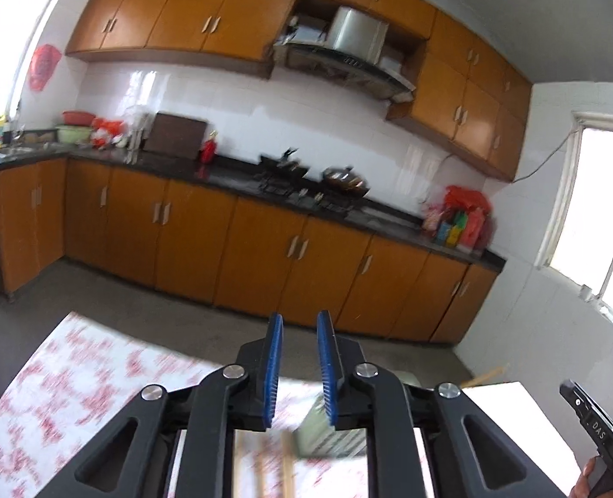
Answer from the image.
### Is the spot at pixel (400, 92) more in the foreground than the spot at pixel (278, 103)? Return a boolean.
true

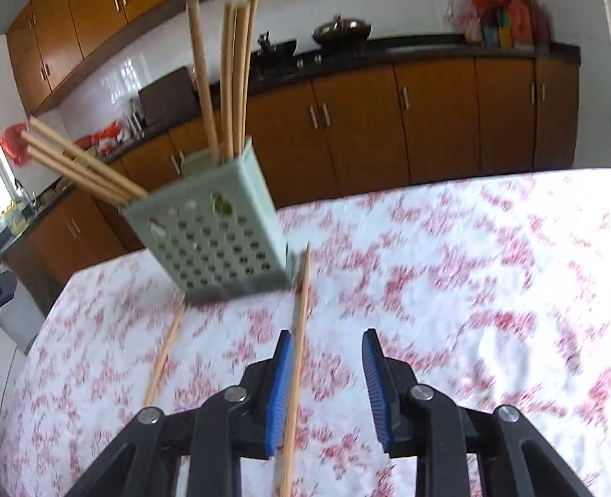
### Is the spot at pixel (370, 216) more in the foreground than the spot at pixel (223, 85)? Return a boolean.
false

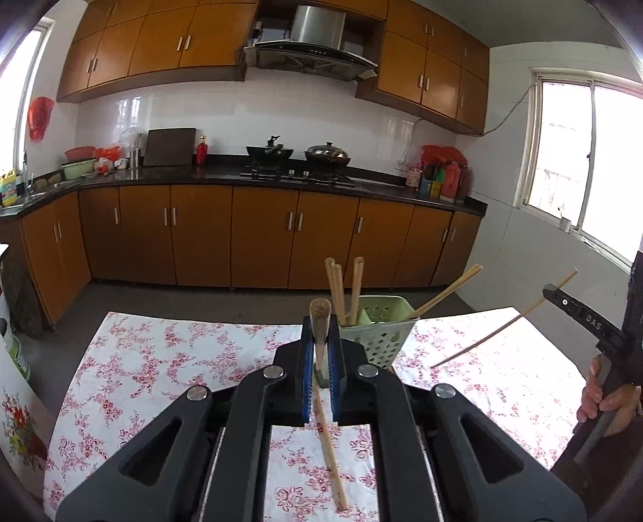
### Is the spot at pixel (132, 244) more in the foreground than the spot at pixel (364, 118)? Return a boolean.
true

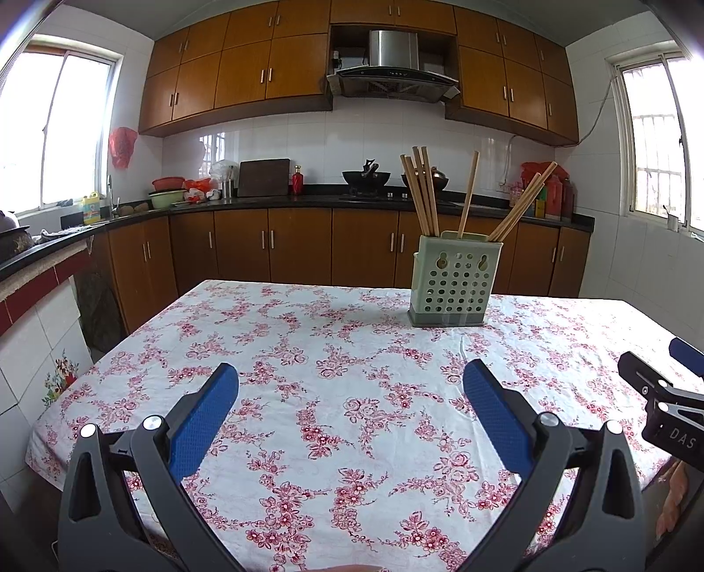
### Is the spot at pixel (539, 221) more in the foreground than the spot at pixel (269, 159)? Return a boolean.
true

